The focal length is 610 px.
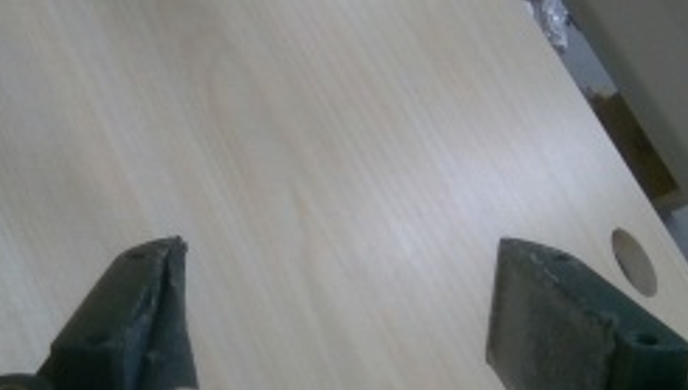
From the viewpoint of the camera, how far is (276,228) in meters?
0.238

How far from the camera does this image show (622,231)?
1.438 ft

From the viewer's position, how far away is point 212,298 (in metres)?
0.205

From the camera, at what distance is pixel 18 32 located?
0.667 feet

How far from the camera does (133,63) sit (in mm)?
230

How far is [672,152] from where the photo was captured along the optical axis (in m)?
0.831

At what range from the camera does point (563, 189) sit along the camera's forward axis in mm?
410

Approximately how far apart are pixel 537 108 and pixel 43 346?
367 millimetres

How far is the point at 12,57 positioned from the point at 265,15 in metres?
0.126

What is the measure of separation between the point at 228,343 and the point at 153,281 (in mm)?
124

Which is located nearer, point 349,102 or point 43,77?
point 43,77

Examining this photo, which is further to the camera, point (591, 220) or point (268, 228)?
point (591, 220)

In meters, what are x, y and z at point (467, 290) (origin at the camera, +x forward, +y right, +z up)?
(0.298, 0.058, -0.046)

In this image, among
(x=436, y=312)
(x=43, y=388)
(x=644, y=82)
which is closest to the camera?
(x=43, y=388)

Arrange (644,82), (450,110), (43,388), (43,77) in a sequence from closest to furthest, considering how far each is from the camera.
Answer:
1. (43,388)
2. (43,77)
3. (450,110)
4. (644,82)

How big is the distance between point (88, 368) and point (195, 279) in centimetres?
14.0

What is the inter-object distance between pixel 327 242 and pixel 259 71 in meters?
0.083

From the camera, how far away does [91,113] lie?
0.207 m

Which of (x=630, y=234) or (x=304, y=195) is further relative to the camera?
(x=630, y=234)

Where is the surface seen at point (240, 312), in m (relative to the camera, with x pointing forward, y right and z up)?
(0.210, -0.037, -0.041)

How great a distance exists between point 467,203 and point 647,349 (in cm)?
26.6

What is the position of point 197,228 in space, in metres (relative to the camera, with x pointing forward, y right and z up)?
(0.214, -0.052, -0.012)

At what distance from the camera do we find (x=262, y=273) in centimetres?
22.3
